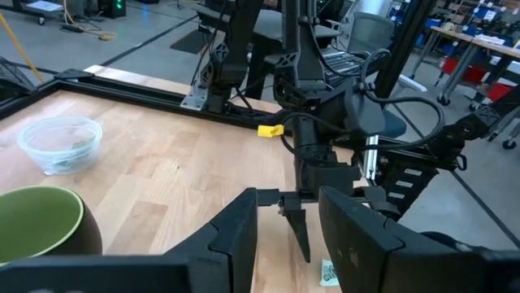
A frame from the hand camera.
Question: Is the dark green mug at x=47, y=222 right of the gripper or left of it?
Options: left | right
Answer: left

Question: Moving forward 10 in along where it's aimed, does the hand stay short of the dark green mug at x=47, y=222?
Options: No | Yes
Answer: No

